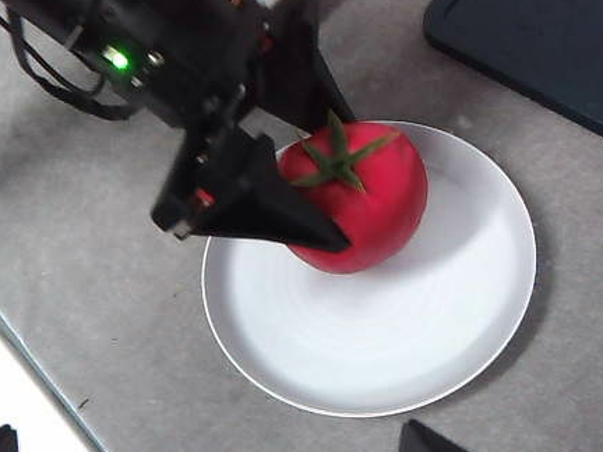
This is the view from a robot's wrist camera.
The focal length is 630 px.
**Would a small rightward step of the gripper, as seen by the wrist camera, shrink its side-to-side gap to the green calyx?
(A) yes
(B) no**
(A)

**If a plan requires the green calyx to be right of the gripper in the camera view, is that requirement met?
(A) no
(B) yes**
(B)

